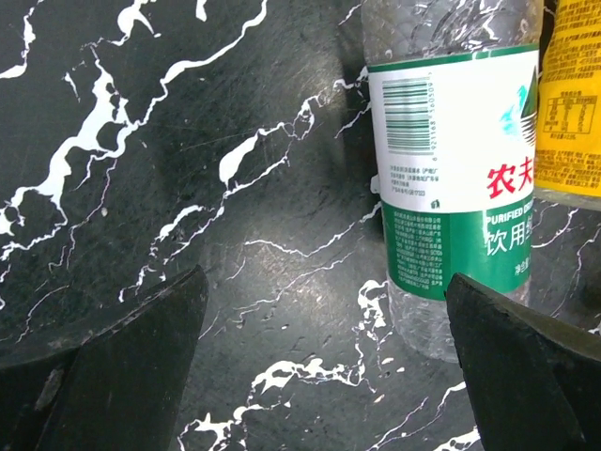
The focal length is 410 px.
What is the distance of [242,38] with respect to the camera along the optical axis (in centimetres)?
17.5

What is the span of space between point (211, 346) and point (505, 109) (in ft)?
0.599

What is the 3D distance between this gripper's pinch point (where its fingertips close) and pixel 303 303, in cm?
7.5

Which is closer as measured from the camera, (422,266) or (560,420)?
(560,420)

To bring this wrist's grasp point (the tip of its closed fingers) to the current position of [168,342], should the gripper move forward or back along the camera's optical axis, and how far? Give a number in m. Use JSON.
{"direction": "back", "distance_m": 0.030}

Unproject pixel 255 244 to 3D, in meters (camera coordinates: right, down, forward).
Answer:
(-0.022, 0.010, 0.207)

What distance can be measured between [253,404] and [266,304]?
2.66 inches

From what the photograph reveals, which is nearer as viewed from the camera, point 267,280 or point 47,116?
point 47,116

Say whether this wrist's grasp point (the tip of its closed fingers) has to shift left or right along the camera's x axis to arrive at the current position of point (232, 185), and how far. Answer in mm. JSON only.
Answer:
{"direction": "left", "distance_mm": 41}

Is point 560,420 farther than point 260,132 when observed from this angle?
No

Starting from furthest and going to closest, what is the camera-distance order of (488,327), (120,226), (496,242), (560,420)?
(120,226)
(496,242)
(488,327)
(560,420)

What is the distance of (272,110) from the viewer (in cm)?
18.6

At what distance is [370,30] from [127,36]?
100 millimetres

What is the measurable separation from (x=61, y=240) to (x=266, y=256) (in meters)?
0.096

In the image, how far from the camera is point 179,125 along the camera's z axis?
185mm

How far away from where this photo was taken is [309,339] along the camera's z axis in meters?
0.228

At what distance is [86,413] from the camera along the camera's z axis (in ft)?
0.266

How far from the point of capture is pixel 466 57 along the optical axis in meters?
0.124

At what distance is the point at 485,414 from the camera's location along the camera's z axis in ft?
0.345

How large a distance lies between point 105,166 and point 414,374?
20.4 centimetres

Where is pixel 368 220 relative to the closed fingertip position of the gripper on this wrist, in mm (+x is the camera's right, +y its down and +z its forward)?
(26, -23, 58)

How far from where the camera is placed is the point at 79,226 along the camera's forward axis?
19.7cm

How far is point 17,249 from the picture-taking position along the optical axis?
0.649 ft

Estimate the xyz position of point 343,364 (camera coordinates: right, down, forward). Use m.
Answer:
(0.026, 0.081, 0.236)

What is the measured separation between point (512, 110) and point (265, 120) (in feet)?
0.340

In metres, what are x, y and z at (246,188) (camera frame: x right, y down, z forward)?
(-0.025, -0.018, 0.197)

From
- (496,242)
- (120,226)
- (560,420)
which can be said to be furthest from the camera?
(120,226)
